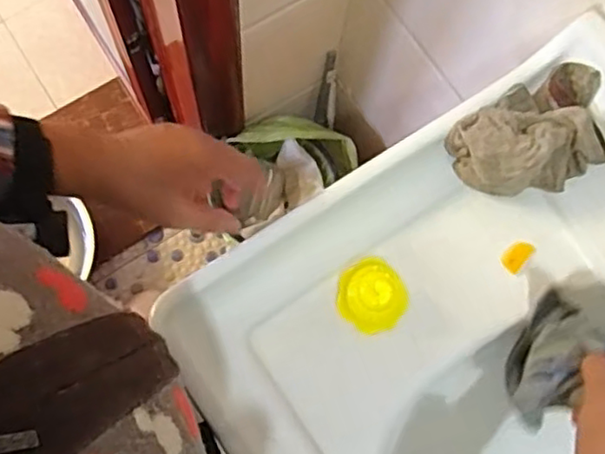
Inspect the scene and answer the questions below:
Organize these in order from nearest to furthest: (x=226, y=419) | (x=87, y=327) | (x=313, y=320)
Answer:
(x=87, y=327) → (x=226, y=419) → (x=313, y=320)

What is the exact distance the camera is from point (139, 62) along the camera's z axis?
3.674 ft

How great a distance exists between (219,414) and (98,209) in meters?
0.88

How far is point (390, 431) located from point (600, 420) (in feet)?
0.64

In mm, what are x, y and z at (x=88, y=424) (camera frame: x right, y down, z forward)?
(-73, 67, 223)

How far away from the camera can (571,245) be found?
626mm

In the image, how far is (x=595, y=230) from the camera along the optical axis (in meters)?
0.62

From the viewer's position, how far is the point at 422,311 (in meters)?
0.61

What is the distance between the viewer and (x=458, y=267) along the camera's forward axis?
0.62 meters

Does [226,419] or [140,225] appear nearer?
[226,419]

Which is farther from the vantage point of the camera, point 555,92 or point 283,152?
point 283,152

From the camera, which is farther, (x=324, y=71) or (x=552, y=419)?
(x=324, y=71)

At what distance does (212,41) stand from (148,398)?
62.2 centimetres

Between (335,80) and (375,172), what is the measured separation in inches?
24.64

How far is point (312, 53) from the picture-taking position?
3.629ft

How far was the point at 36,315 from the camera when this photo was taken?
0.24m

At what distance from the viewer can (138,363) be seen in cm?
27.2

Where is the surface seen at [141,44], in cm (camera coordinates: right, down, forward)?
(-26.2, -29.7, 108.3)

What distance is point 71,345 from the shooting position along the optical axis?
241 millimetres

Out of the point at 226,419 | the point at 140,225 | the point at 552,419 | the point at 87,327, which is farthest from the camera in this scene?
the point at 140,225

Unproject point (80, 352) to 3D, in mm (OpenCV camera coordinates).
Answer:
(-82, 46, 242)

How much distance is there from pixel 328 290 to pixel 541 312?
0.19 metres

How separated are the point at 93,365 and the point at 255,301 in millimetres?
348
